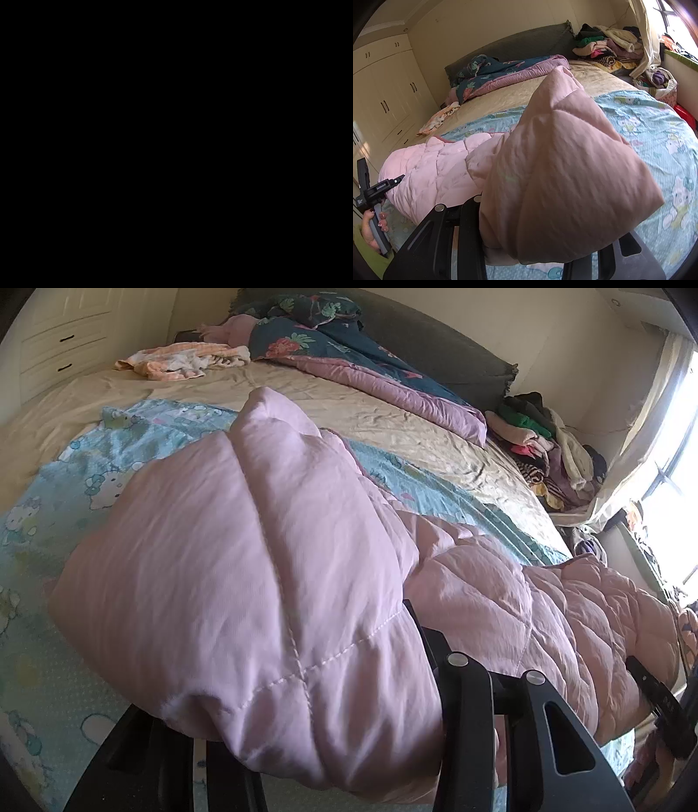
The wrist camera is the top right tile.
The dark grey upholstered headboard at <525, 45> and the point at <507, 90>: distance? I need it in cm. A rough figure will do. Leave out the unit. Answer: 107
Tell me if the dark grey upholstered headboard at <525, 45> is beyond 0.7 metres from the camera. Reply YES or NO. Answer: YES
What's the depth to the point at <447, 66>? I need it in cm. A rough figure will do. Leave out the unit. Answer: 180
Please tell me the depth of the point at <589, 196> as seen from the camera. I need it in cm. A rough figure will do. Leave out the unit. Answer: 4
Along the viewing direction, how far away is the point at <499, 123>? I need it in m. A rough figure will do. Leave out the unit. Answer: 0.57
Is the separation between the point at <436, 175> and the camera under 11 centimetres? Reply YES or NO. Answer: NO
